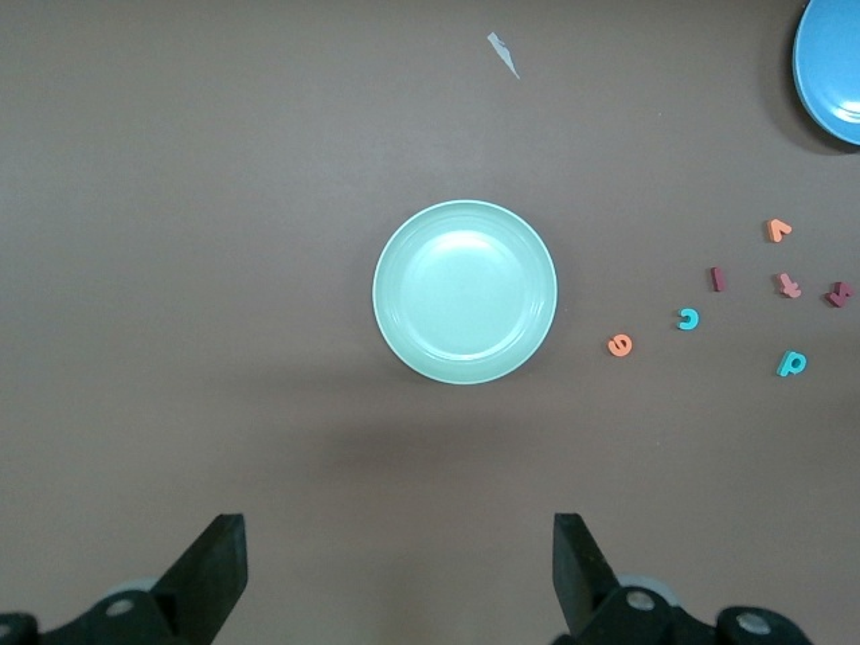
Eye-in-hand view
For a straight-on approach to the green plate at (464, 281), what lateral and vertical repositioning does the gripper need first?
right: 4.3 centimeters and up: 7.7 centimeters
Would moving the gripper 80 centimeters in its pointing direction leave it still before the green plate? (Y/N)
N
